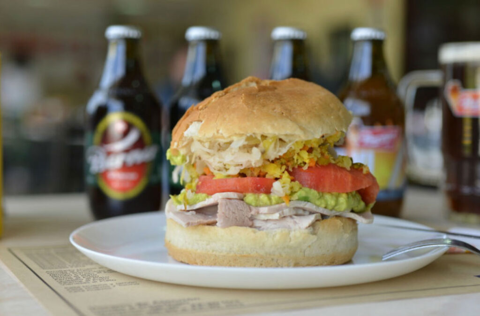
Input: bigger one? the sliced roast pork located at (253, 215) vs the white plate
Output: white plate
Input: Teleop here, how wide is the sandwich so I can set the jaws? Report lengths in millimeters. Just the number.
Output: 127
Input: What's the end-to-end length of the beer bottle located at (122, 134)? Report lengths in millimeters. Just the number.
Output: 167
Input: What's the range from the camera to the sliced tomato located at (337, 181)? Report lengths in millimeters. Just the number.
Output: 595
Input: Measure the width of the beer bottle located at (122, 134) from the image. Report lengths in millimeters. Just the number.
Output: 65
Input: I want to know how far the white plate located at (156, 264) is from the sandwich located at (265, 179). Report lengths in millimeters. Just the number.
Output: 106
